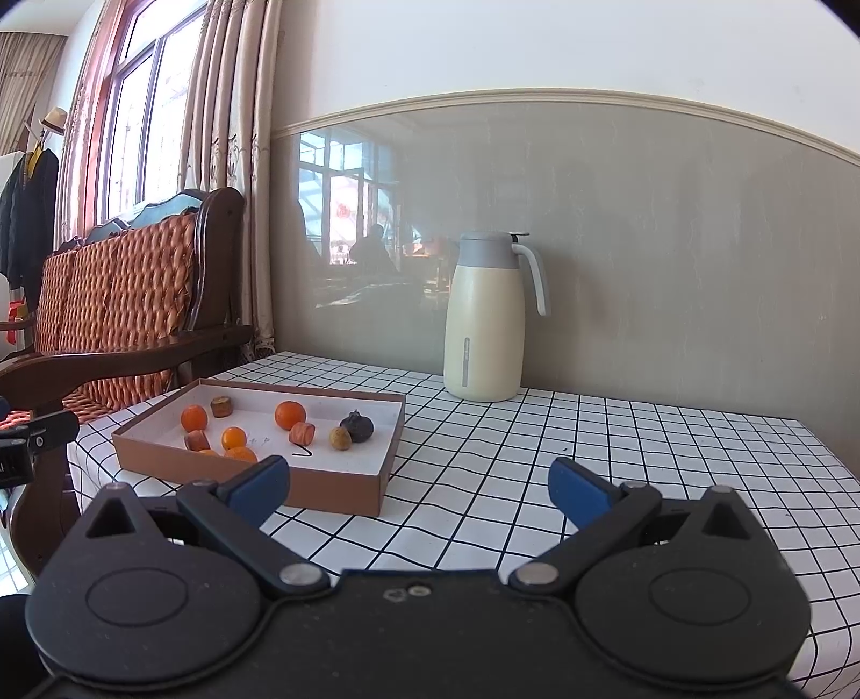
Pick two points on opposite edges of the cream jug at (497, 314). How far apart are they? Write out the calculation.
Real size ≈ 27.6 cm
Edges: (490, 402), (504, 232)
Size in the image = sqrt((504 - 490)^2 + (402 - 232)^2) = 171 px
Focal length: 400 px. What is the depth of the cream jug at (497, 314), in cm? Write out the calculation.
Distance from the camera = focal length * real size / size in the image = 400 * 27.6 / 171 = 64.6 cm
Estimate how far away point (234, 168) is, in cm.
86.2
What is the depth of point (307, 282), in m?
0.928
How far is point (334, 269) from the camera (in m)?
0.889
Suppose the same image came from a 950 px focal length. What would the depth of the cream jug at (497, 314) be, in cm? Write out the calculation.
Distance from the camera = focal length * real size / size in the image = 950 * 27.6 / 171 = 153.3 cm
